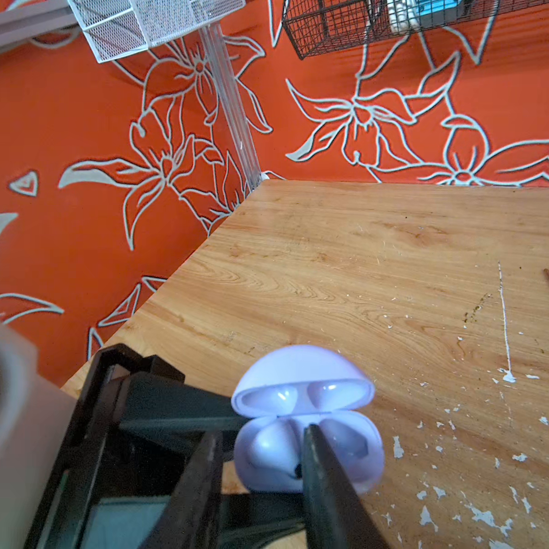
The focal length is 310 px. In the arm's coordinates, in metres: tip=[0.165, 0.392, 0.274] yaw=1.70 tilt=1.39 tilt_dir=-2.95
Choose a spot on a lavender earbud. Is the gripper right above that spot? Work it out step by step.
Lavender earbud: pixel (277, 447)
Going straight down, the gripper lands at: (263, 445)
Error right in the image ≈ 0.004 m
Error up in the image ≈ -0.002 m
Image right, in the arm's axes = (cos(yaw), sin(yaw)) = (cos(1.70), sin(1.70)) = (-0.129, 0.992)
Image up, in the arm's axes = (-sin(yaw), cos(yaw)) = (-0.992, -0.129)
Move = error right × image right + error up × image up = 0.004 × (-0.129, 0.992) + (-0.002) × (-0.992, -0.129) = (0.001, 0.004) m
Goal = tip + move = (0.165, 0.392) + (0.001, 0.004) = (0.166, 0.396) m
Length of the move = √(0.001² + 0.004²) = 0.004 m
Lined up (within 0.02 m)? 0.004 < 0.02, so yes
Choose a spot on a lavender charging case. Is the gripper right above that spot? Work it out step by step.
Lavender charging case: pixel (352, 455)
Going straight down, the gripper lands at: (263, 445)
Error right in the image ≈ 0.026 m
Error up in the image ≈ -0.002 m
Image right, in the arm's axes = (cos(yaw), sin(yaw)) = (cos(1.70), sin(1.70)) = (-0.129, 0.992)
Image up, in the arm's axes = (-sin(yaw), cos(yaw)) = (-0.992, -0.129)
Move = error right × image right + error up × image up = 0.026 × (-0.129, 0.992) + (-0.002) × (-0.992, -0.129) = (-0.001, 0.026) m
Goal = tip + move = (0.165, 0.392) + (-0.001, 0.026) = (0.164, 0.418) m
Length of the move = √((-0.001)² + 0.026²) = 0.026 m
Lined up (within 0.02 m)? 0.026 ≥ 0.02, so no
